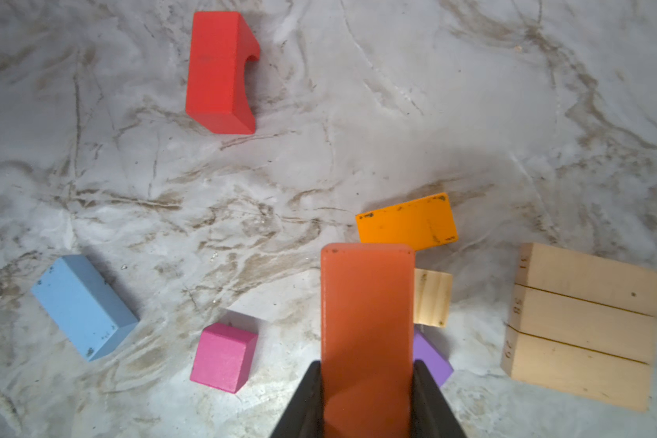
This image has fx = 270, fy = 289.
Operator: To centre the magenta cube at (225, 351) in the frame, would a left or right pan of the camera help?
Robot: left
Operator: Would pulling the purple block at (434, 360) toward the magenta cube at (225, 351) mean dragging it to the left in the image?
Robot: yes
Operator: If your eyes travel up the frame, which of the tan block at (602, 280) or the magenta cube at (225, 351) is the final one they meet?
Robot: the tan block
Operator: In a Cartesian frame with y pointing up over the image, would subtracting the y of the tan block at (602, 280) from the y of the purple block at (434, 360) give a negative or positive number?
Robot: negative
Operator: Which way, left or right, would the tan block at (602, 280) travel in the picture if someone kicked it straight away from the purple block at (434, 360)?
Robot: right
